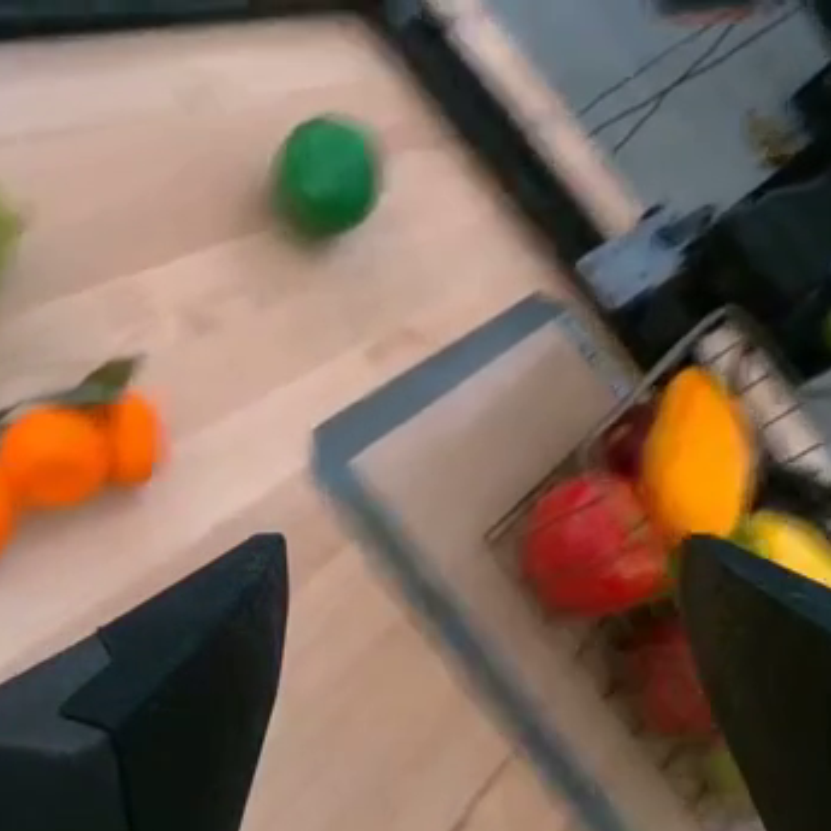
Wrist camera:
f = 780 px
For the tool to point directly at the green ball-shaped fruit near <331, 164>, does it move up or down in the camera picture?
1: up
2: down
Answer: 1
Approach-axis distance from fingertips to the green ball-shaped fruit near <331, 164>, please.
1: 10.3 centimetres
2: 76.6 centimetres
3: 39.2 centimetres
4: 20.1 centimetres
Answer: 3
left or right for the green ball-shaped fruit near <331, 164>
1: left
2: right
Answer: 1
